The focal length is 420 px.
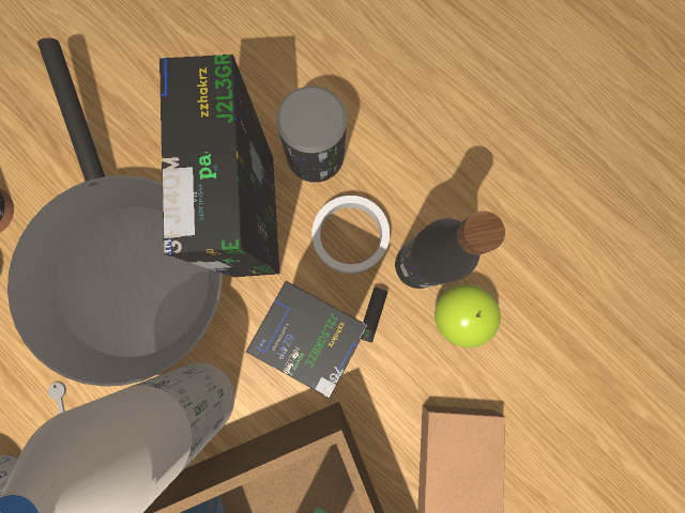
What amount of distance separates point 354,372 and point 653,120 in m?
0.521

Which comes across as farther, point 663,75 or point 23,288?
point 663,75

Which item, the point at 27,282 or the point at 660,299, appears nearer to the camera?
the point at 27,282

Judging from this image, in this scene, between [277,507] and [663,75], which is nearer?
[277,507]

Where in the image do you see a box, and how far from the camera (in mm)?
(307, 339), 324 mm

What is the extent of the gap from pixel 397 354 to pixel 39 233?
0.448 metres

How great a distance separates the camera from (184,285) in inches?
20.26

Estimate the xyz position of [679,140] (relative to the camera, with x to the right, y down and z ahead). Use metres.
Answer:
(0.451, -0.155, 0.559)

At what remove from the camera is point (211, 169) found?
12.19 inches

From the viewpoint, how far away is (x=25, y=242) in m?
0.479

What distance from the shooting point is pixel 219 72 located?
0.319 m

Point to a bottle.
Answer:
(448, 249)

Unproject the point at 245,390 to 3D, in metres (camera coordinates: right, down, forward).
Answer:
(-0.117, 0.162, 0.505)

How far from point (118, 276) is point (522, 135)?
54.9 cm

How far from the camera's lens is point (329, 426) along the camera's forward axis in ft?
1.358

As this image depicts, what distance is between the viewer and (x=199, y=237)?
303 millimetres

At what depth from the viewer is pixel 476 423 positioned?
472 millimetres

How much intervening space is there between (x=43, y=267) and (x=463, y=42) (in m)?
0.610

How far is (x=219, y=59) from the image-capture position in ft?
1.052
